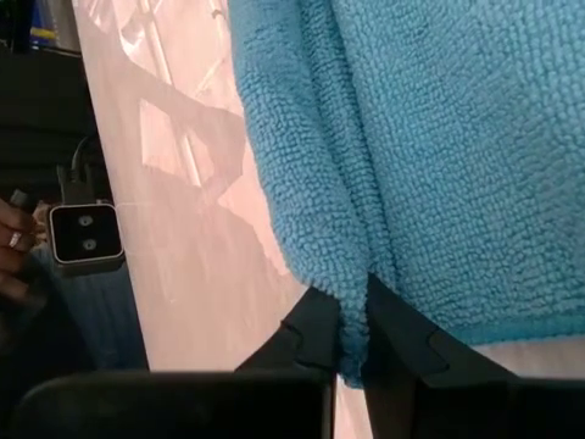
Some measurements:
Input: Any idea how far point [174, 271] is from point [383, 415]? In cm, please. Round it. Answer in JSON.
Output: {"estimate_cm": 15}
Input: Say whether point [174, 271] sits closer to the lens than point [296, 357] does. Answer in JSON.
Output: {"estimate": false}
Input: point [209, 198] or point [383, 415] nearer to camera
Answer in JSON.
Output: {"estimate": "point [383, 415]"}
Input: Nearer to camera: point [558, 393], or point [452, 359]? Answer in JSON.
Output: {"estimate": "point [558, 393]"}
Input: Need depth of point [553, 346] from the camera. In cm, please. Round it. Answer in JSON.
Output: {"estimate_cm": 8}
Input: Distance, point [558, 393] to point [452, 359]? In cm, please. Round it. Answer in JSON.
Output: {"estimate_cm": 3}
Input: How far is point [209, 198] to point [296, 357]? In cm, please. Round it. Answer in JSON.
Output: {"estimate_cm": 12}
